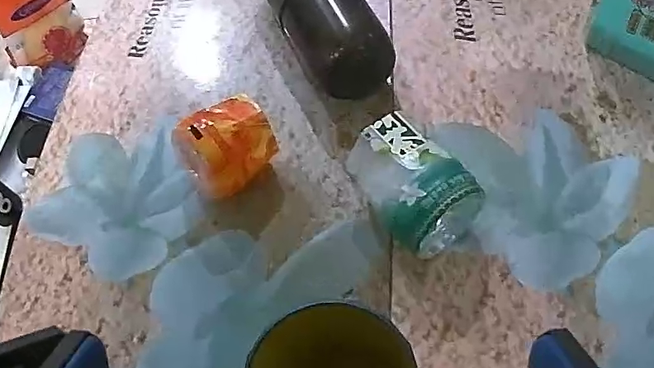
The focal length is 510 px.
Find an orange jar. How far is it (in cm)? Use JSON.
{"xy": [227, 142], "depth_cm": 33.5}
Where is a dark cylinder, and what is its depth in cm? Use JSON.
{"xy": [321, 19], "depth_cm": 37.4}
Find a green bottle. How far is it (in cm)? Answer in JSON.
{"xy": [419, 184], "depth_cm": 29.9}
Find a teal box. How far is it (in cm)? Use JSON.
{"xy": [647, 10], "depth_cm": 32.4}
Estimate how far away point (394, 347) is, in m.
0.224
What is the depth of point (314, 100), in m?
0.418
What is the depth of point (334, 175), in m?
0.382
